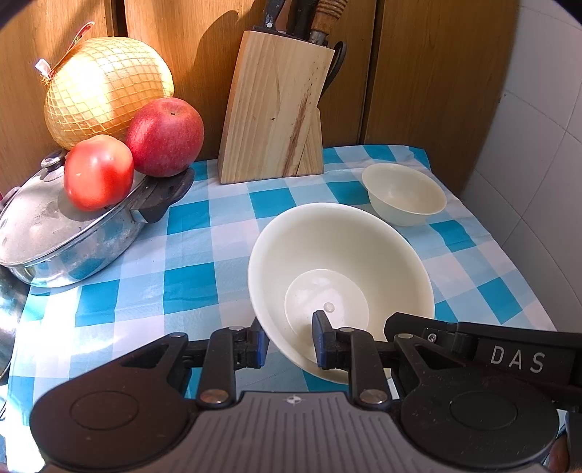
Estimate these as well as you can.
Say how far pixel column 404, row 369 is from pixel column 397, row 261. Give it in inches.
4.0

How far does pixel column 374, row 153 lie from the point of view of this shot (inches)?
17.9

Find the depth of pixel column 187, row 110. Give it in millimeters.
229

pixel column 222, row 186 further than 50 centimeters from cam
nope

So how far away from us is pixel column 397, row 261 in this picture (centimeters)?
16.8

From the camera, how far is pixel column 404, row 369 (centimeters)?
7.7

